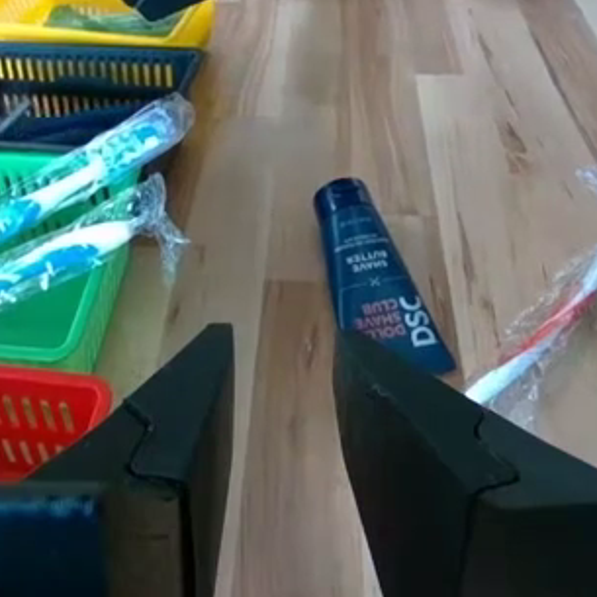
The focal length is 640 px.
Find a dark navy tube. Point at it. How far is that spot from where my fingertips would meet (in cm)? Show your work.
Where the fingertips would meet: at (286, 367), depth ~ 11.0 cm
Dark navy tube: at (376, 302), depth ~ 27.7 cm
Ahead = object depth - fingertip depth = 27.7 - 11.0 = 16.7 cm
Right of the fingertips ~ 5.5 cm
Down from the fingertips ~ 0.1 cm
Total distance = sqrt(ahead**2 + right**2 + down**2) = sqrt(16.7**2 + 5.5**2 + 0.1**2) = 17.6 cm
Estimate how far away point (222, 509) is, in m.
0.09
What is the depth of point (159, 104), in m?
0.27
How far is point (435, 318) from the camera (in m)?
0.28
